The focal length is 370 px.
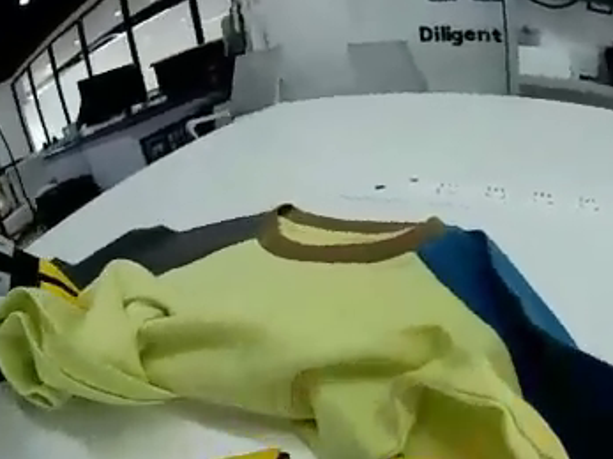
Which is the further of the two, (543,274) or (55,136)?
(55,136)

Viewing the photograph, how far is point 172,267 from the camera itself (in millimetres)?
276

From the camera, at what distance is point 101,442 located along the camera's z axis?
0.452 feet

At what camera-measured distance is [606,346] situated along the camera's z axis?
13.1 cm

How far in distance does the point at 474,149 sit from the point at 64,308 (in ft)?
1.412

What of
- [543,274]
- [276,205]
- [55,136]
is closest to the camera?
[543,274]

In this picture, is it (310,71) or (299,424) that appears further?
(310,71)

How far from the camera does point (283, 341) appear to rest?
140 mm

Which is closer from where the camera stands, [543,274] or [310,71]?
[543,274]

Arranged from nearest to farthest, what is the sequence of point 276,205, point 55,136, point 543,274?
1. point 543,274
2. point 276,205
3. point 55,136

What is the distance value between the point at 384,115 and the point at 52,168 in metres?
2.686

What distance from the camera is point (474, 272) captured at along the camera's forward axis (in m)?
0.190

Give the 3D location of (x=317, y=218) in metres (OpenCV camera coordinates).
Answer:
(0.009, -0.009, 0.300)

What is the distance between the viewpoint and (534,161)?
0.352 m

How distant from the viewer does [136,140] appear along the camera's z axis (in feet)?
6.068

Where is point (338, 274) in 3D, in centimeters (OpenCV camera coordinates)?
(1.9, 2.7, 22.0)

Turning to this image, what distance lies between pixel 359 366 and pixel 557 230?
0.199 meters

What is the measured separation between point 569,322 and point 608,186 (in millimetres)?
228

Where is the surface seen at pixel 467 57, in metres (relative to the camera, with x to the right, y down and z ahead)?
(0.995, -1.145, 2.056)

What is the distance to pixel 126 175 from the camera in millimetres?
2001

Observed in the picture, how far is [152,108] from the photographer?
2.335m

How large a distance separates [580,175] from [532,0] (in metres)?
2.216

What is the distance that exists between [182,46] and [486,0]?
269.5cm
